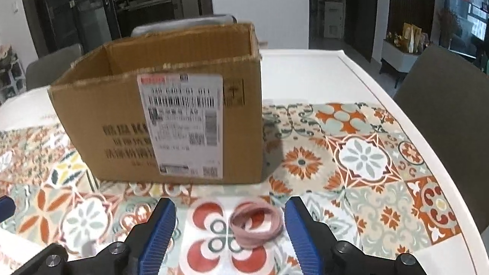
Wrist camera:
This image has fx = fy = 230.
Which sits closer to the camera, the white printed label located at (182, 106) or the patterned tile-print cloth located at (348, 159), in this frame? Should be the white printed label.
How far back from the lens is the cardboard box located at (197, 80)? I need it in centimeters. Around 18.0 centimeters.
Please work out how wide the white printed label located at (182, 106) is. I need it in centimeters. Close to 7.2 centimeters.
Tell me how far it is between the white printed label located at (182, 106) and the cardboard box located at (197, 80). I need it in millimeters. ~29 millimeters
